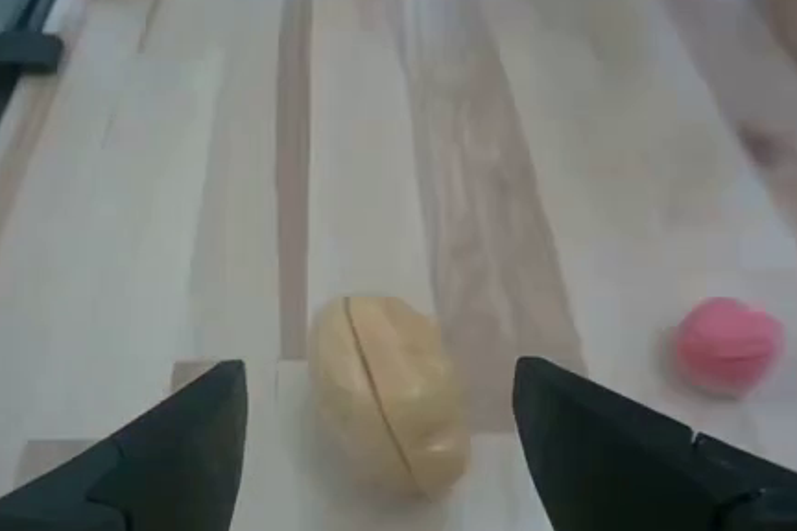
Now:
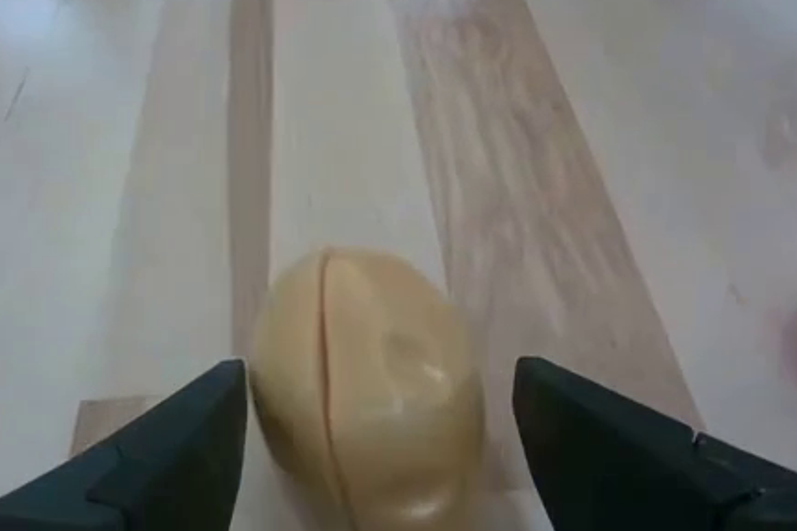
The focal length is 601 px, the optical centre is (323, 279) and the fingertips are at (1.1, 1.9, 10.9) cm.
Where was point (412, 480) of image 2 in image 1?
[430, 430]
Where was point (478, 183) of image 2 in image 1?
[460, 223]
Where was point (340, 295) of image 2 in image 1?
[367, 325]
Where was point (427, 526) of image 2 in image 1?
[442, 457]
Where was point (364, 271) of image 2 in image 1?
[381, 311]
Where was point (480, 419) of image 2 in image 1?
[463, 387]
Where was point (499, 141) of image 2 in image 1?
[477, 192]
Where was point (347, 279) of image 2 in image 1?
[371, 315]
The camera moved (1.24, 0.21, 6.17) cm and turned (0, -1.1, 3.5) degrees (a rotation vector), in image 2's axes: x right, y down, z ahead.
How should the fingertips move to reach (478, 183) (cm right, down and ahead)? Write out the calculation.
In image 1: (460, 223)
Lens distortion: small
With the camera's turn undone = (460, 223) rotated by (0, 1.1, -3.5) degrees = (468, 214)
Shift in y = 214 - 183 = 31 px
Pixels from centre = 214 - 279 = -65 px
Depth = (focal length · move down - pixels from centre · move ahead) / shift = (601 · 0.21 - (-65) · 6.17) / 31 = (126.21 - (-401.05)) / 31 = 527.26 / 31 = 17.0 cm
Right of the camera = (x - centre x) · depth / focal length = (478 - 323) · 17.0 / 601 = 4.4 cm
Down from the camera = (y - centre y) · depth / focal length = (183 - 279) · 17.0 / 601 = -2.7 cm
Offset = (right, down, depth) - fingertips = (4.4, -2.7, 17.0) - (1.1, 1.9, 10.9) = (3.3, -4.6, 6.1) cm
Would the fingertips close on that exact spot? no
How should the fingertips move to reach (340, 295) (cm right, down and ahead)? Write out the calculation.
In image 1: (367, 325)
Lens distortion: small
With the camera's turn undone = (367, 325) rotated by (0, 1.1, -3.5) degrees = (381, 322)
Shift in x = 381 - 340 = 41 px
Pixels from centre = 381 - 323 = 58 px
Depth = (focal length · move right - pixels from centre · move ahead) / shift = (601 · 1.24 - 58 · 6.17) / 41 = (745.24 - 357.86) / 41 = 387.38 / 41 = 9.4 cm
Right of the camera = (x - centre x) · depth / focal length = (340 - 323) · 9.4 / 601 = 0.3 cm
Down from the camera = (y - centre y) · depth / focal length = (295 - 279) · 9.4 / 601 = 0.3 cm
Offset = (right, down, depth) - fingertips = (0.3, 0.3, 9.4) - (1.1, 1.9, 10.9) = (-0.8, -1.6, -1.5) cm
Would the fingertips close on that exact spot? no
